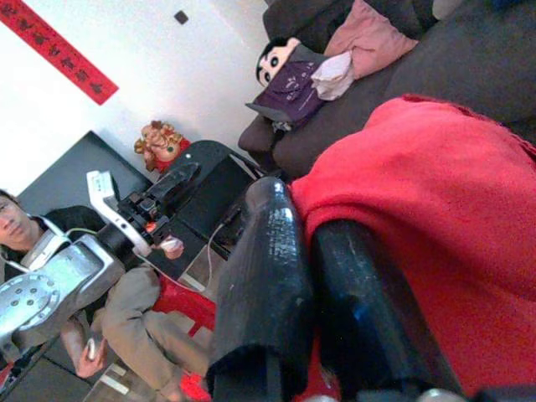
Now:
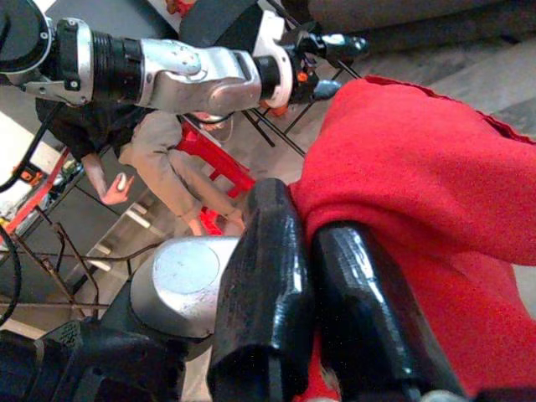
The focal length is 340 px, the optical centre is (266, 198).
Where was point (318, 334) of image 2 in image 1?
on the gripper
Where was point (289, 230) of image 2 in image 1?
on the gripper
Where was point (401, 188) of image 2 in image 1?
moved
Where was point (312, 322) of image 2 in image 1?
on the gripper
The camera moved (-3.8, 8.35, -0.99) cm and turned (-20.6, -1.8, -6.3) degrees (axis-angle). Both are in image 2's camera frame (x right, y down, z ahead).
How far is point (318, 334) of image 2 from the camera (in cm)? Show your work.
Match in image 1: it moves with the camera, so can't triangulate
Depth ≈ 6.3 cm
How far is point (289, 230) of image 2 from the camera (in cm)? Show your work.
Match in image 1: it moves with the camera, so can't triangulate
Depth ≈ 6.3 cm
